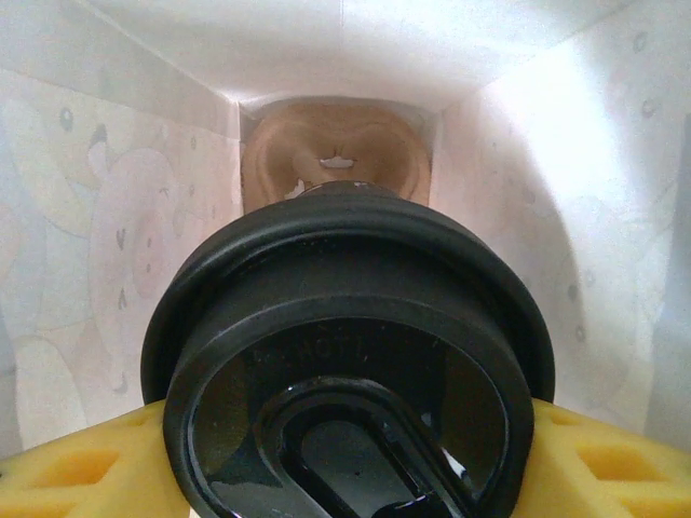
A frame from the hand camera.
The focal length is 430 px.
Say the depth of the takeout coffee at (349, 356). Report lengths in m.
I'd estimate 0.071 m.

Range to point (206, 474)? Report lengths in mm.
Approximately 77 mm.

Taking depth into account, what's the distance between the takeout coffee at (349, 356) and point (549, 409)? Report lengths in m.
~0.044 m

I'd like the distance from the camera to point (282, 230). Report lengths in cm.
Estimated at 7.5 cm.

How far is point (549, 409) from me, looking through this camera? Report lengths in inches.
Roughly 3.3 in from the viewpoint.

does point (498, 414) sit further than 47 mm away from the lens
yes

